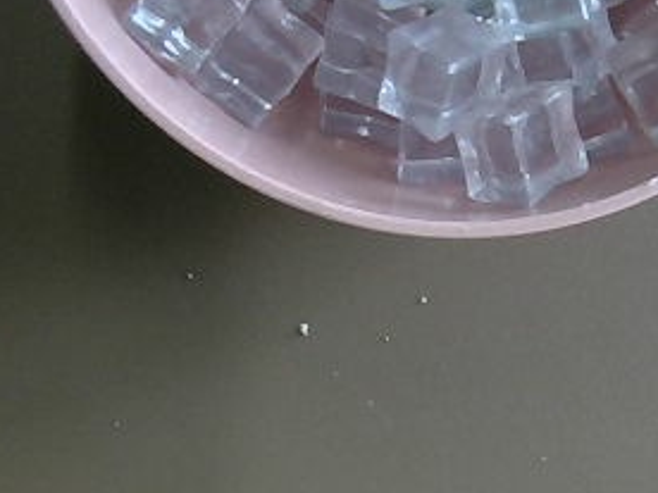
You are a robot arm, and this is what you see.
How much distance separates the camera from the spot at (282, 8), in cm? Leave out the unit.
27.9
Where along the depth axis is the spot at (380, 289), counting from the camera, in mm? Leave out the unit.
339
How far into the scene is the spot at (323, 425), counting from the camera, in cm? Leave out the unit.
34.1
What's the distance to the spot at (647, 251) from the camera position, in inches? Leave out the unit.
13.2
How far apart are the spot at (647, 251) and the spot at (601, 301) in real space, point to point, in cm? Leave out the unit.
2.1
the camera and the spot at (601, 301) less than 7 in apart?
nope
